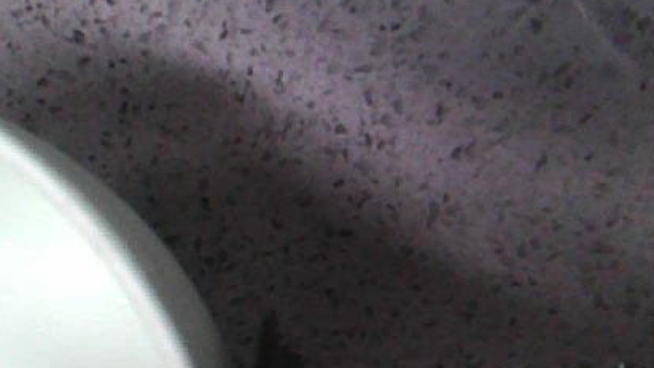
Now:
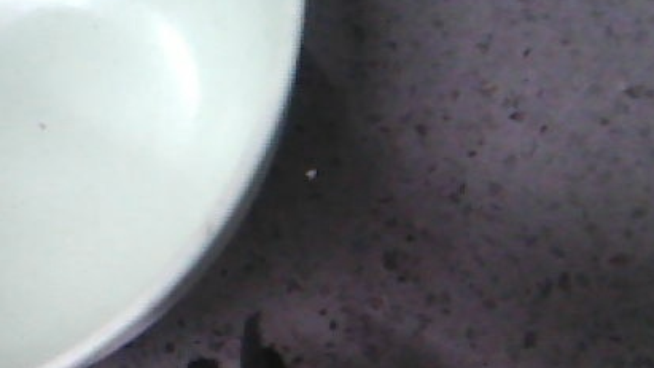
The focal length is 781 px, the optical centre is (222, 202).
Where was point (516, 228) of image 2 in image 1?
out of view
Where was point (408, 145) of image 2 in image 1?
out of view
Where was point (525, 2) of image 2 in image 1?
[507, 261]
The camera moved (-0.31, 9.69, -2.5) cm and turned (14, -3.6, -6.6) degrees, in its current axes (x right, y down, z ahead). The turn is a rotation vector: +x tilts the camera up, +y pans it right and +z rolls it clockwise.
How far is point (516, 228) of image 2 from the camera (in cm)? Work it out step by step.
Match in image 1: out of view, so can't triangulate
Depth ≈ 15.6 cm
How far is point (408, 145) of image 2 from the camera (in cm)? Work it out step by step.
Match in image 1: out of view, so can't triangulate
Depth ≈ 16.4 cm
